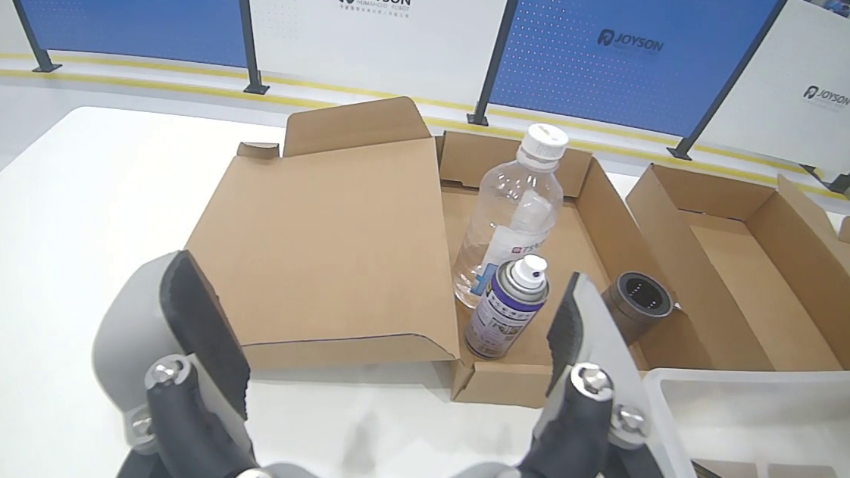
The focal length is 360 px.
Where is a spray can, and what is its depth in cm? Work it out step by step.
Pixel: (510, 309)
Endpoints: (486, 289), (530, 321)
Size in pixels = √((530 − 486)² + (321 − 289)²) = 54 px
Real size ≈ 4.1 cm
Distance from the camera = focal length × real size ÷ size in pixels = 360 × 4.1 ÷ 54 = 27.3 cm
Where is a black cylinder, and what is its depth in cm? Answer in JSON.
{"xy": [639, 297], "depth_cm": 32.6}
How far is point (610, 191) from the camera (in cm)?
43.7
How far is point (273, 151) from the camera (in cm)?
48.1
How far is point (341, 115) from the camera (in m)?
0.458
